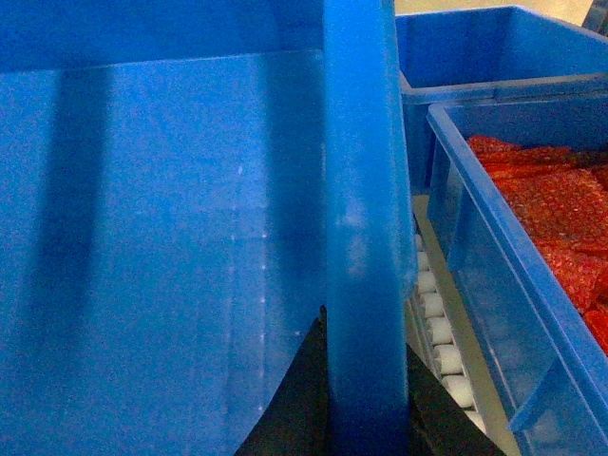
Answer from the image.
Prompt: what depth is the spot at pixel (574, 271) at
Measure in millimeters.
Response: Somewhere near 339 millimeters.

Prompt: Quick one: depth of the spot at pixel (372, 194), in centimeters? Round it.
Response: 8 centimeters, roughly.

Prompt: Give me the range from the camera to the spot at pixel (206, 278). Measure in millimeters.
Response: The depth is 243 millimeters.

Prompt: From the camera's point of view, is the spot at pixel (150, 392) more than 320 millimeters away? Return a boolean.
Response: false

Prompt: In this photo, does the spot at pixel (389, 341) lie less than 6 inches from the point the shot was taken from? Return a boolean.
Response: true

